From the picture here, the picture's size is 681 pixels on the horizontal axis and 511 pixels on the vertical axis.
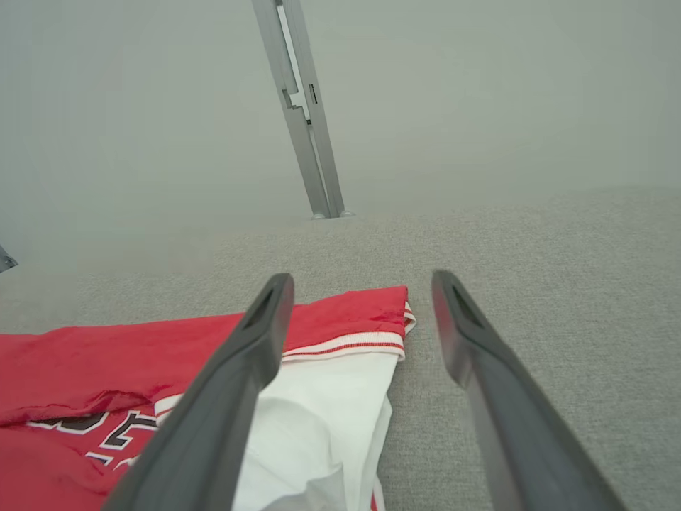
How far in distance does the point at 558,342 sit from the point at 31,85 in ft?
3.45

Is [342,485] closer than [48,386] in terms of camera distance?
Yes

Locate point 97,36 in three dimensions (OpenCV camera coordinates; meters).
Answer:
(-0.470, -0.424, 0.669)

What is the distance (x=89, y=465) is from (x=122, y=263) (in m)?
0.31

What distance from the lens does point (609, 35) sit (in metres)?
0.53

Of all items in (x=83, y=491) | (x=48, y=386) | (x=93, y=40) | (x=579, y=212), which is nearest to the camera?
(x=83, y=491)

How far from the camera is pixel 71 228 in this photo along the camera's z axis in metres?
0.95

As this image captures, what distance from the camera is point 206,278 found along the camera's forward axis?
38.3cm

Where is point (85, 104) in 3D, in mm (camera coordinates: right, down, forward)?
(-547, -324, 749)

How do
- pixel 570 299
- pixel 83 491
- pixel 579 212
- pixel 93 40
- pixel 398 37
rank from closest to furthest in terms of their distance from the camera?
pixel 83 491 → pixel 570 299 → pixel 579 212 → pixel 398 37 → pixel 93 40

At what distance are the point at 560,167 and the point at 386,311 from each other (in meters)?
0.60

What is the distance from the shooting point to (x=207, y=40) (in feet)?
2.11

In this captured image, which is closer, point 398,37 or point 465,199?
point 398,37

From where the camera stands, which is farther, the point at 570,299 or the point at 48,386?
the point at 48,386

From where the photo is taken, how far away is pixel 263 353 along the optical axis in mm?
82

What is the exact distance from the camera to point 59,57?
701 millimetres

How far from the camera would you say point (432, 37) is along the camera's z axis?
0.58 metres

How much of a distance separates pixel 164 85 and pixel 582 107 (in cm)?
78.8

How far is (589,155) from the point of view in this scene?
635 mm

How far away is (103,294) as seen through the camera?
0.40 meters

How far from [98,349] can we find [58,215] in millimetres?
846

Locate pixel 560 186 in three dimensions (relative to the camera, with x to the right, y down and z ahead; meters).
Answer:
(0.436, -0.136, 0.674)

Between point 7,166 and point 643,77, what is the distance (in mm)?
1384
